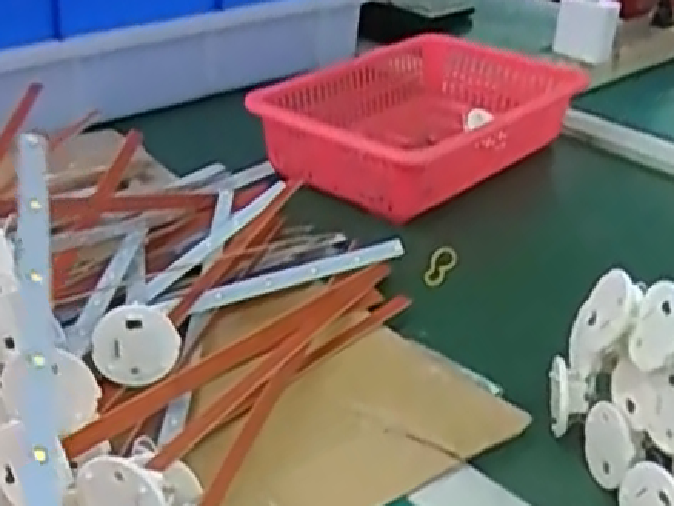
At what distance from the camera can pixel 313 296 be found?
54.9 cm

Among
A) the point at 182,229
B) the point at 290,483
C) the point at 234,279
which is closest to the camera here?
the point at 290,483

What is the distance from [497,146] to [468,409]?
308 millimetres

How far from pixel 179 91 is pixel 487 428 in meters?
0.508

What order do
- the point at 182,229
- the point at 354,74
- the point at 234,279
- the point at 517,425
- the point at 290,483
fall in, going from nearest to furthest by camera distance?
1. the point at 290,483
2. the point at 517,425
3. the point at 234,279
4. the point at 182,229
5. the point at 354,74

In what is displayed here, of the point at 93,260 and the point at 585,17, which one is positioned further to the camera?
the point at 585,17

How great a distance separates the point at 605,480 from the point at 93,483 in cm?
23.9

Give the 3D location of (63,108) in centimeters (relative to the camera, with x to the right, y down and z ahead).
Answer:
(-21.9, -11.6, 75.7)

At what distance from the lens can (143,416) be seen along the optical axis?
415 millimetres

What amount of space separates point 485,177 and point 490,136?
3.9cm

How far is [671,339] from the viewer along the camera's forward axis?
40.8 centimetres

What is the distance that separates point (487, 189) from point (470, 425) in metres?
0.312

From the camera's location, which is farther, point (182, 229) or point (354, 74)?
point (354, 74)

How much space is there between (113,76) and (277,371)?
39.6cm

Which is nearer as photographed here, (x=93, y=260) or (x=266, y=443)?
(x=266, y=443)

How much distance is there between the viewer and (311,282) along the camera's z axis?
1.853ft

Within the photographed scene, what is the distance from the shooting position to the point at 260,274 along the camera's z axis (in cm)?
55.4

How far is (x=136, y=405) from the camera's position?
1.341 ft

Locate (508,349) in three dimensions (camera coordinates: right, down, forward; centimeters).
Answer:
(10.5, 6.0, 58.9)

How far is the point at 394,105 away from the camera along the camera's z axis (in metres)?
0.862

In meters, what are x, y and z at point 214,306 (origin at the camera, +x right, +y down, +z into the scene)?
(-0.067, 0.030, 0.521)

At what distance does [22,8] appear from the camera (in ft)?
2.542

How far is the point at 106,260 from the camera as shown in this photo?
514mm
